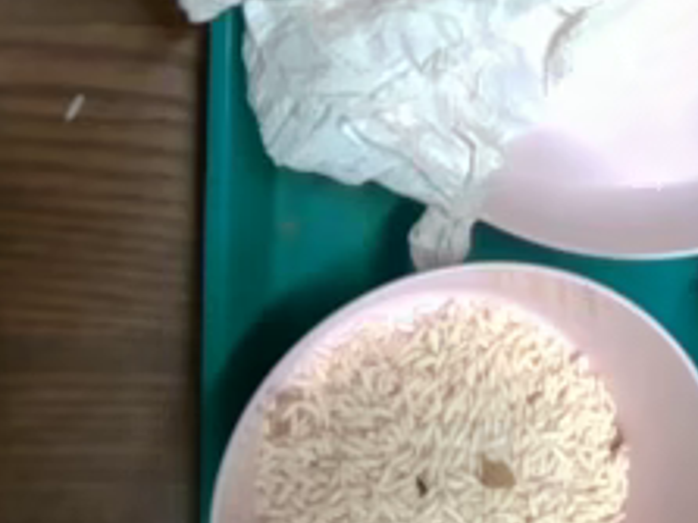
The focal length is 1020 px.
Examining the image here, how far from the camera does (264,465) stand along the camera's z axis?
0.25 metres

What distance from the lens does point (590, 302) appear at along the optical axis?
0.757 ft

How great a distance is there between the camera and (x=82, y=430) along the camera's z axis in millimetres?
253

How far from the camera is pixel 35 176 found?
0.24 metres

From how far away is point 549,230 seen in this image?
24.4 centimetres

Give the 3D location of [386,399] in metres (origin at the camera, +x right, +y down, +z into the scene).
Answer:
(0.010, 0.034, 0.248)

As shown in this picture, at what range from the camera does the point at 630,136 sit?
25.8cm

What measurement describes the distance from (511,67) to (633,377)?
0.260 feet

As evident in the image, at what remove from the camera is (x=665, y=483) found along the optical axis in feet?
0.81

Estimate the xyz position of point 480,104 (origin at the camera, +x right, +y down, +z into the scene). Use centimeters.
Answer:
(3.0, -3.5, 23.4)

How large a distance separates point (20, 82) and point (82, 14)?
0.070ft

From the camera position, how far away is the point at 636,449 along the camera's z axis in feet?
0.83

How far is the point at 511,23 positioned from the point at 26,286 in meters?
0.13

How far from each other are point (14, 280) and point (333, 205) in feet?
0.26

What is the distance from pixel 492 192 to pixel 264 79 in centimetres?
6.1

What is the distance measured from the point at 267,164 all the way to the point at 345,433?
68mm

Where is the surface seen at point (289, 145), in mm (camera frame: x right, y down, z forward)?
(-12, -25, 223)

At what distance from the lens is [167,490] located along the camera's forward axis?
10.15 inches
